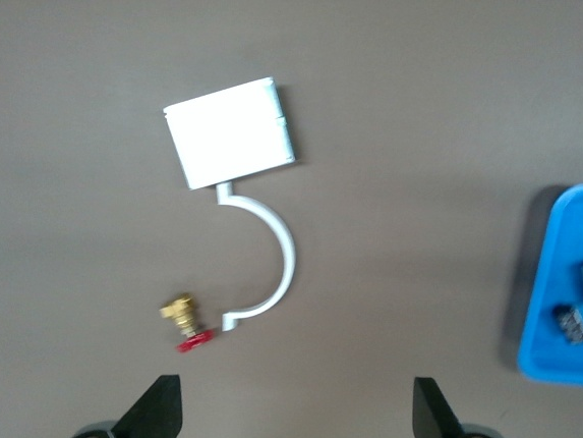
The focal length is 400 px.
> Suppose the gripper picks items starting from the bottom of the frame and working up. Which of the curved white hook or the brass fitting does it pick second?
The curved white hook.
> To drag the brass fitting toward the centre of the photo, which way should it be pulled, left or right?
Right.
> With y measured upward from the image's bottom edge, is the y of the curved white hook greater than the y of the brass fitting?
Yes.
